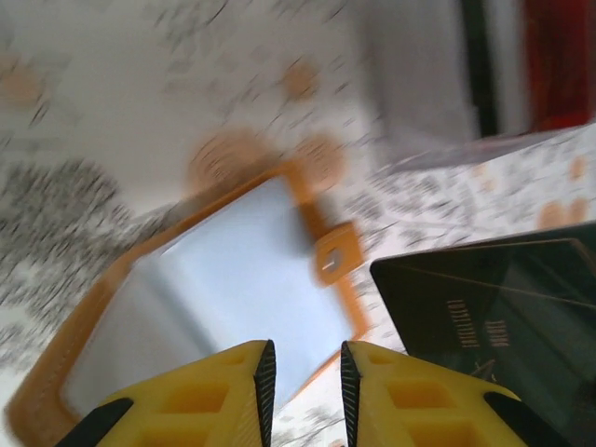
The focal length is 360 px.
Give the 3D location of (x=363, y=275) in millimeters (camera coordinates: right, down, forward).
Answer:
(34, 28, 196)

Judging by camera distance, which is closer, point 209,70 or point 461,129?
point 209,70

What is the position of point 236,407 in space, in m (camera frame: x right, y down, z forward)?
(-0.011, 0.031, 0.061)

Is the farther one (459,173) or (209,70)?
(459,173)

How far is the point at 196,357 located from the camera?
155mm

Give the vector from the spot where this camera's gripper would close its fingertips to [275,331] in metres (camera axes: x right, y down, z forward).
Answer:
(-0.014, 0.016, 0.078)

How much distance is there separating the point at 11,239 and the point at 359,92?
15.6cm

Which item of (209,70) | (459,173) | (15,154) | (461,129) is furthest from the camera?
(459,173)

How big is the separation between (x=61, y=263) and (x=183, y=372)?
8.3 cm

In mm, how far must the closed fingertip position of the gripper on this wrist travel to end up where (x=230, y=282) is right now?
73

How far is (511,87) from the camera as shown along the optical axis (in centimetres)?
15.6

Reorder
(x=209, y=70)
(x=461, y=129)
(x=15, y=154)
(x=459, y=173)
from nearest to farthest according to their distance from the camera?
1. (x=15, y=154)
2. (x=209, y=70)
3. (x=461, y=129)
4. (x=459, y=173)

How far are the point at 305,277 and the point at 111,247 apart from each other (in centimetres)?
8.7

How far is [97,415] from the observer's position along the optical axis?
0.06 metres

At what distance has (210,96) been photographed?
0.14 m

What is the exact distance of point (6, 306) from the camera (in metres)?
0.12

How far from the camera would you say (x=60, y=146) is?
123mm

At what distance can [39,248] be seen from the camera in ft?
0.40

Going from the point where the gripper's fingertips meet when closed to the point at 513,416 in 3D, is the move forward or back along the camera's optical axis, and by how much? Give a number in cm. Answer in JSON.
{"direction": "back", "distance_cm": 3.7}

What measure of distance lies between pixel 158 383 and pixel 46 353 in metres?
0.09

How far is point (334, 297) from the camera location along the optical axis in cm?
18.7

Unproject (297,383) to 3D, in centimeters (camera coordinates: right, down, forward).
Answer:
(-0.2, 8.0, 18.3)

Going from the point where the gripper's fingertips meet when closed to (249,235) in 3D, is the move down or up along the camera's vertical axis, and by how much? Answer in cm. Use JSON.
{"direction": "up", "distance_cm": 2.9}

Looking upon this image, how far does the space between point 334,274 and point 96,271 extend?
0.09m

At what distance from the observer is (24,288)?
0.12m

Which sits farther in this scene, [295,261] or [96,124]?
[295,261]

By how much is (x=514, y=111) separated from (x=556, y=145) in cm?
15.5
